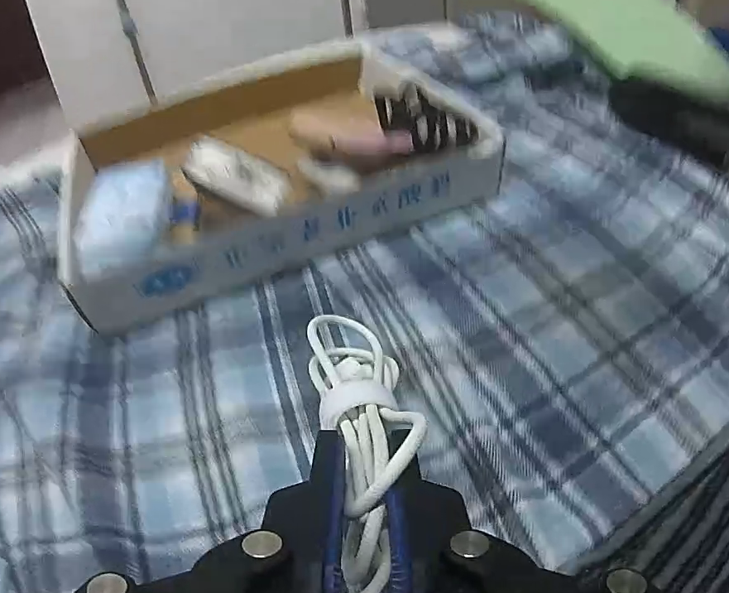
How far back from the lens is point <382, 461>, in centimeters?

11.4 cm

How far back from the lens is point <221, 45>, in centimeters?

130.0 cm

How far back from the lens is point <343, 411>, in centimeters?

12.2 cm

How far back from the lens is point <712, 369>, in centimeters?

19.7 cm

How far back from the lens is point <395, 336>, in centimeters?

22.1 cm

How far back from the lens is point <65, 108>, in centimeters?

120.0 cm

